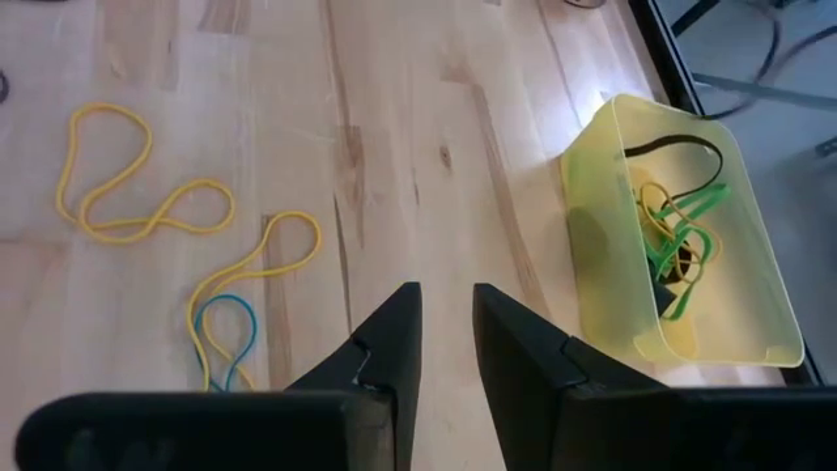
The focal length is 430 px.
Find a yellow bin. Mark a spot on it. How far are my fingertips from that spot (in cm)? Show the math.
Where the fingertips would meet: at (457, 306), depth ≈ 10.9 cm
Yellow bin: at (736, 327), depth ≈ 30.7 cm
Ahead = object depth - fingertip depth = 30.7 - 10.9 = 19.8 cm
Right of the fingertips ≈ 22.4 cm
Down from the fingertips ≈ 5.0 cm
Straight-line distance = √(ahead² + right² + down²) = √(19.8² + 22.4² + 5.0²) = 30.3 cm
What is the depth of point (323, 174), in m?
0.267
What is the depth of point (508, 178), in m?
0.320
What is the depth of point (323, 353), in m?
0.229
